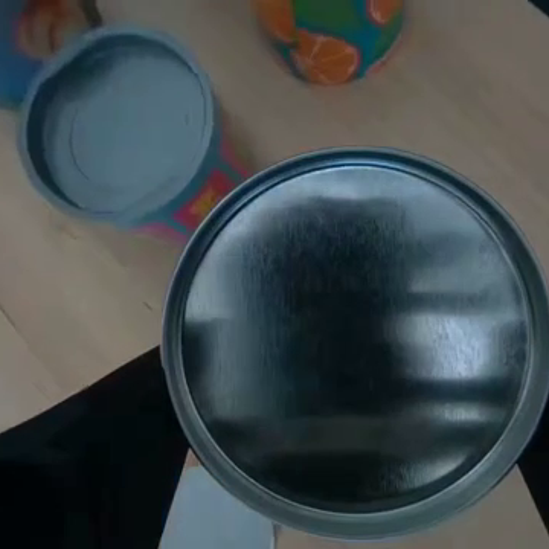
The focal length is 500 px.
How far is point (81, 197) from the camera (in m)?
0.155
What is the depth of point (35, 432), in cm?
6.3
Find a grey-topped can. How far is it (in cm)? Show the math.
Position in the image: (360, 322)
Edge pixels: (174, 405), (543, 282)
Size in pixels = √((543 - 174)² + (405 - 282)²) = 389 px
Physical size ≈ 6.5 cm
Distance from the camera = focal length · physical size / size in pixels = 500 · 6.5 / 389 = 8.4 cm
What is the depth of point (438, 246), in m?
0.084
